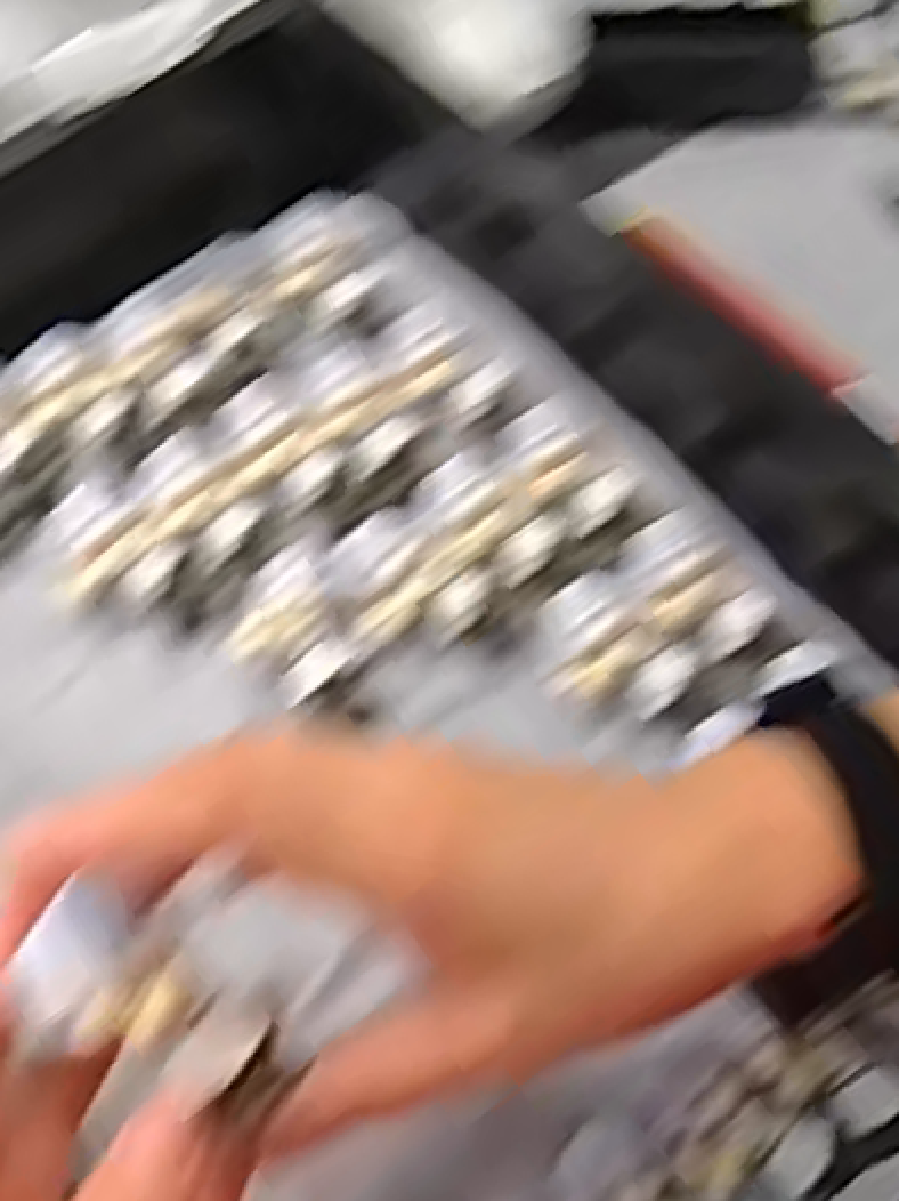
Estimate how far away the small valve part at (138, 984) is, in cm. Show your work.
Opposite edges: (4, 978), (306, 1066)
Physical span ≈ 6.4 cm
Span in the image = sqrt((306 - 4)^2 + (1066 - 978)^2) = 315 px
Focal length ≈ 1300 px
Depth = focal length * physical span / span in the image = 1300 * 6.4 / 315 = 26.4 cm
